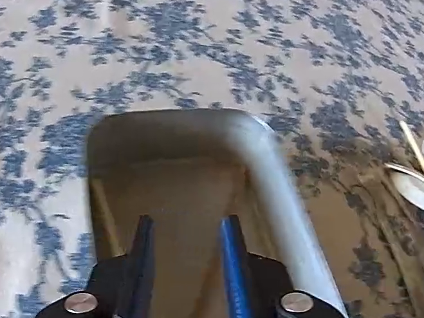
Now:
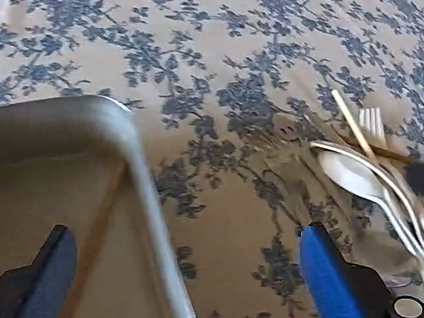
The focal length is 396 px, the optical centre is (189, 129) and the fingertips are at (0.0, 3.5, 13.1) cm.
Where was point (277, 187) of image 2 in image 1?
[362, 199]
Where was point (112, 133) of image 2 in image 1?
[243, 144]
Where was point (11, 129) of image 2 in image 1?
[157, 133]
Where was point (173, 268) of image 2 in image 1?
[316, 262]
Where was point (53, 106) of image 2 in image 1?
[200, 116]
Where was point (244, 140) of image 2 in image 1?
[335, 158]
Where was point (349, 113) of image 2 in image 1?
[414, 142]
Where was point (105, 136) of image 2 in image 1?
[234, 146]
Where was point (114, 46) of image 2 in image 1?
[218, 63]
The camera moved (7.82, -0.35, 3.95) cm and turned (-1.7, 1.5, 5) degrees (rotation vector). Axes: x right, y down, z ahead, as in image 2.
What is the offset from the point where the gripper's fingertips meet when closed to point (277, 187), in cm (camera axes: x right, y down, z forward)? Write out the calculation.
In image 1: (362, 199)
Lens distortion: too large to triangulate
Depth by eye ≈ 26.7 cm
Right of the camera ≈ 6.1 cm
Down from the camera ≈ 4.0 cm
Offset = (right, down, depth) − fingertips = (6.1, 4.0, 26.7) − (0.0, 3.5, 13.1) = (6.1, 0.5, 13.6) cm
Would the fingertips close on that exact spot? no
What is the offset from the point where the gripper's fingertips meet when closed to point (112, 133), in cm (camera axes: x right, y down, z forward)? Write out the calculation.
In image 1: (243, 144)
Lens distortion: small
With the camera's turn undone = (243, 144) rotated by (1.7, -1.5, -5) degrees = (233, 128)
Shift in x = 233 − 112 = 121 px
Pixels from centre = 233 − 189 = 44 px
Depth = (focal length × move right − pixels from centre × move ahead) / shift = (396 × 7.82 − 44 × 3.95) / 121 = (3096.72 − 173.8) / 121 = 2922.92 / 121 = 24.2 cm
Right of the camera = (x − centre x) × depth / focal length = (112 − 189) × 24.2 / 396 = -4.7 cm
Down from the camera = (y − centre y) × depth / focal length = (133 − 129) × 24.2 / 396 = 0.2 cm
Offset = (right, down, depth) − fingertips = (-4.7, 0.2, 24.2) − (0.0, 3.5, 13.1) = (-4.7, -3.3, 11.1) cm
Would the fingertips close on that exact spot? no
